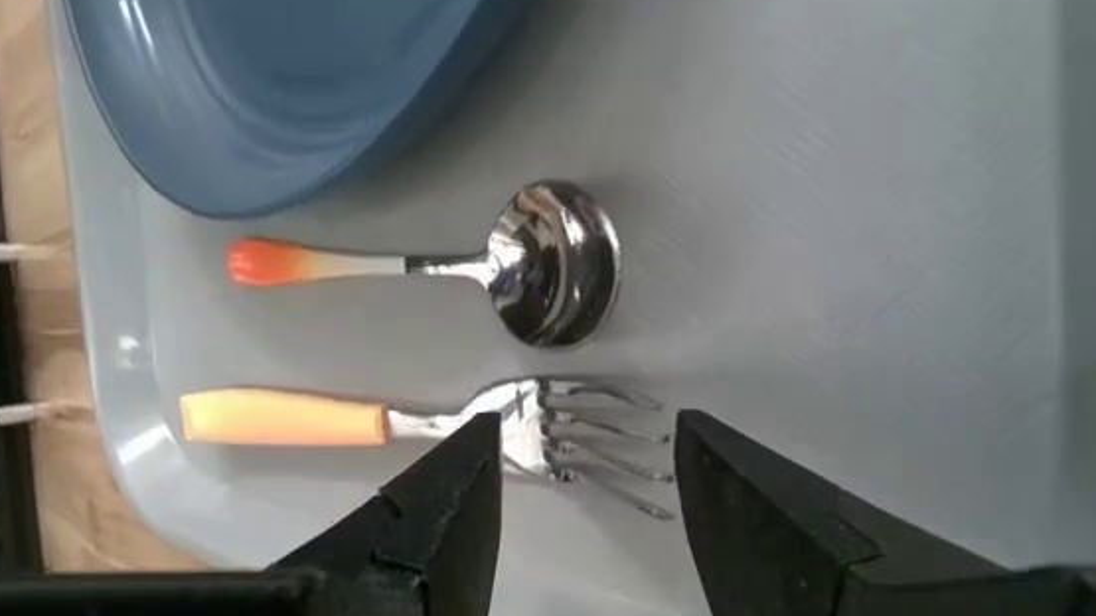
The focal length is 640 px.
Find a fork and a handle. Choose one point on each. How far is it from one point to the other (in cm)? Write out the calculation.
Fork: at (555, 431), depth ≈ 15.0 cm
Handle: at (239, 415), depth ≈ 22.4 cm
Gap in the image plane ≈ 10.9 cm
Depth gap = 22.4 − 15.0 = 7.4 cm
Distance = √(gap in the image plane² + depth gap²) = √(10.9² + 7.4²) = 13.2 cm
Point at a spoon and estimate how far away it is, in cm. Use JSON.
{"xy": [548, 265], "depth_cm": 13.6}
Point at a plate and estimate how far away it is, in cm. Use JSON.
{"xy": [271, 76], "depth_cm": 19.8}
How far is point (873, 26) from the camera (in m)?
0.104
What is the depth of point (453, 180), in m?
0.166
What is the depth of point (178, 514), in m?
0.250
